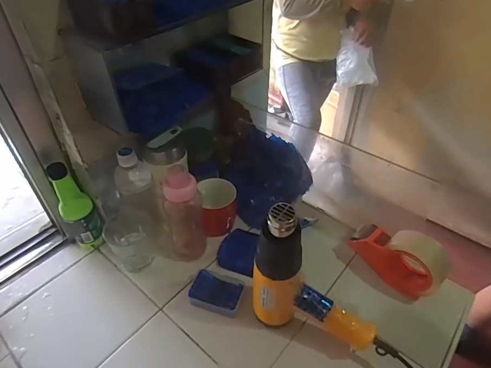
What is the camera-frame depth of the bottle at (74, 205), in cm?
63.9
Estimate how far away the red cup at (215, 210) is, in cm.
69.4
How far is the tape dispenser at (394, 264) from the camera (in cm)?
61.9
